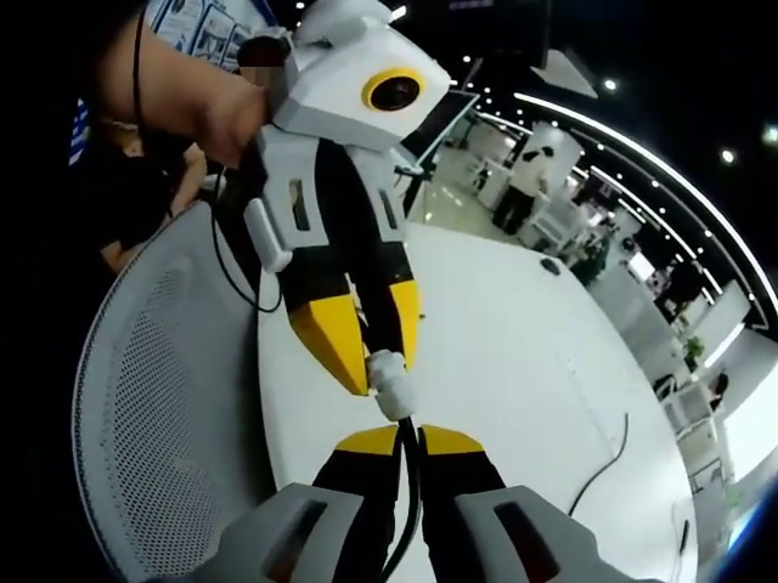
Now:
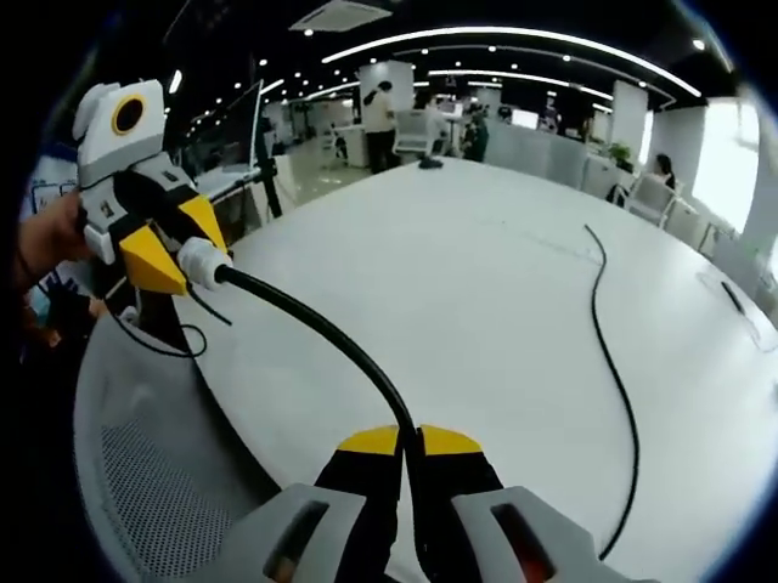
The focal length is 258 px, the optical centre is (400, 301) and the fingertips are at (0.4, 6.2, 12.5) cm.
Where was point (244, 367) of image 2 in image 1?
[301, 359]
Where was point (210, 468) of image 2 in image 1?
[224, 429]
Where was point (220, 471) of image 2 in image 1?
[230, 444]
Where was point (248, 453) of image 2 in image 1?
[263, 434]
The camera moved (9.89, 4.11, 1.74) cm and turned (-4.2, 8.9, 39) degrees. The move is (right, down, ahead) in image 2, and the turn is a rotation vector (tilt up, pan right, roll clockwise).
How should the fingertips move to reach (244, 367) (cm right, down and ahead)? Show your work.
Match in image 1: (301, 359)
Lens distortion: too large to triangulate
Depth ≈ 27.2 cm
Right of the camera ≈ -19.4 cm
Down from the camera ≈ 8.3 cm
From the fingertips = (right, down, depth) - fingertips = (-19.4, 8.3, 27.2) - (0.4, 6.2, 12.5) = (-19.8, 2.1, 14.7) cm
Between the fingers? no
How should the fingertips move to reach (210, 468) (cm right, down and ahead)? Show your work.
Match in image 1: (224, 429)
Lens distortion: too large to triangulate
Depth ≈ 16.4 cm
Right of the camera ≈ -19.1 cm
Down from the camera ≈ 16.9 cm
From the fingertips = (right, down, depth) - fingertips = (-19.1, 16.9, 16.4) - (0.4, 6.2, 12.5) = (-19.5, 10.7, 3.9) cm
Between the fingers? no
